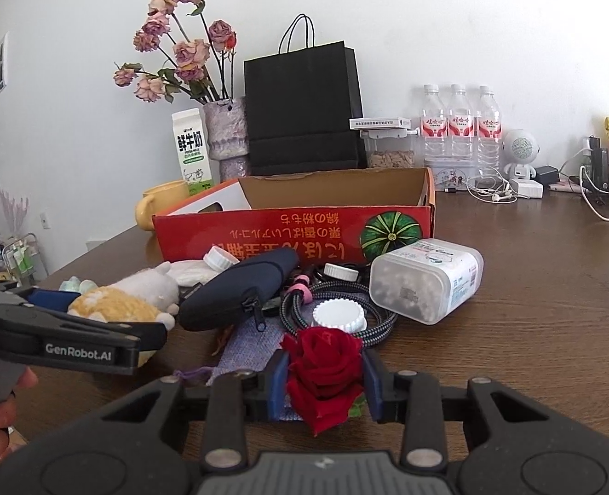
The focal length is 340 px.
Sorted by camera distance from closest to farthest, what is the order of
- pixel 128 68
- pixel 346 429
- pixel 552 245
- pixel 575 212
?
pixel 346 429
pixel 552 245
pixel 575 212
pixel 128 68

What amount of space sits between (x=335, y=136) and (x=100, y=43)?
101.4 cm

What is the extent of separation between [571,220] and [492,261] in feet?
0.835

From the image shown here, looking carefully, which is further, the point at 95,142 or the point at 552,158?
the point at 95,142

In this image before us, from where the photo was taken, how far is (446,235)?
0.422 metres

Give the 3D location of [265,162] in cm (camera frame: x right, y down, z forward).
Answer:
(-9.3, -20.1, 79.0)

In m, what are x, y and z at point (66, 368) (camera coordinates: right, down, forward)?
(-0.117, 0.055, 0.128)

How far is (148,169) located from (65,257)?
2.845 ft

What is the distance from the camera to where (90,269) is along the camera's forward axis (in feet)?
1.612

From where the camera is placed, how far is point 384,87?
0.737 m

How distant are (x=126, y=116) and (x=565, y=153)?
1318 mm

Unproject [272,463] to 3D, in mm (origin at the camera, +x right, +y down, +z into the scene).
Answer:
(-6, 37, 51)

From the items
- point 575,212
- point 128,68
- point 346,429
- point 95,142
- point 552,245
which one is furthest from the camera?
point 95,142

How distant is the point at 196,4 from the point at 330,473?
30.71 inches

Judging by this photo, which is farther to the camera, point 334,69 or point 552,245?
point 334,69

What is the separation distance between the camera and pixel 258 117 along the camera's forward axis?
75.7 centimetres

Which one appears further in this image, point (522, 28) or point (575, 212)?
point (522, 28)

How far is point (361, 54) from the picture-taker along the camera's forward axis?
28.42 inches

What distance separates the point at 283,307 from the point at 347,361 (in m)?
0.144

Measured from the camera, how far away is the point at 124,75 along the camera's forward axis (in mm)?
738

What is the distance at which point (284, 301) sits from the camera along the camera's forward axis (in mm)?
266

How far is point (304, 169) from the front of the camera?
2.495 feet

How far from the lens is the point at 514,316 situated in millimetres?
238
